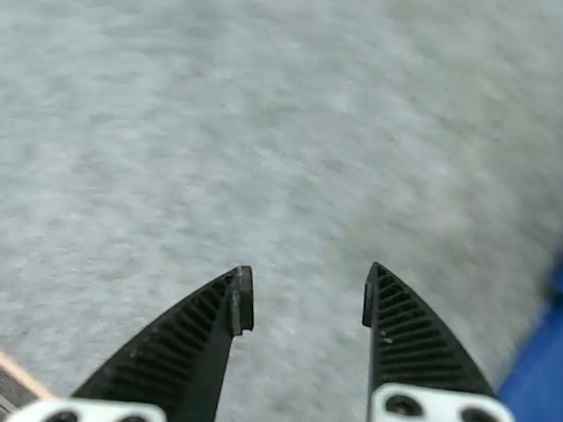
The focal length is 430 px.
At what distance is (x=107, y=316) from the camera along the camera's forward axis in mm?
197

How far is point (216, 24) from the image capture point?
0.549ft

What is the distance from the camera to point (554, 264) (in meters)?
0.183

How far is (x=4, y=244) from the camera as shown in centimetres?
19.1

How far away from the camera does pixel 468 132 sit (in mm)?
172

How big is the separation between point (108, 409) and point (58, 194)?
0.455ft

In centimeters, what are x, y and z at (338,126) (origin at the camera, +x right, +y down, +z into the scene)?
(2.3, -3.4, 17.3)

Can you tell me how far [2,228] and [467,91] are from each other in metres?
0.205

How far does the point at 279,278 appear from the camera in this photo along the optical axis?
0.190 meters

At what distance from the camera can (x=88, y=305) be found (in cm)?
19.6

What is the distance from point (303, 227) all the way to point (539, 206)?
0.313 feet

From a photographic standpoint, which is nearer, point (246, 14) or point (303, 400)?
point (246, 14)

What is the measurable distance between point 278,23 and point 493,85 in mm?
86

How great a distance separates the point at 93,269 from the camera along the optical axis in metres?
0.192

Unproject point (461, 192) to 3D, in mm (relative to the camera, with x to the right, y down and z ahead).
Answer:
(73, -8, 177)

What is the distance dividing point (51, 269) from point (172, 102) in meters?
0.094

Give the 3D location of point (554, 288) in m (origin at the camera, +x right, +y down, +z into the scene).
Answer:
(0.115, 0.033, 0.185)

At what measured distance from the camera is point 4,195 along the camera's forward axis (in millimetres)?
186

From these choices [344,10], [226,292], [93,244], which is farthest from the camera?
[93,244]

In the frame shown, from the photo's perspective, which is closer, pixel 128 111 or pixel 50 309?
pixel 128 111

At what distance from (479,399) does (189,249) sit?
5.36 inches

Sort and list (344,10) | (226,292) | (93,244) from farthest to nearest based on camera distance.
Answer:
1. (93,244)
2. (344,10)
3. (226,292)

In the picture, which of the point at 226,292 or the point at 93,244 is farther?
the point at 93,244
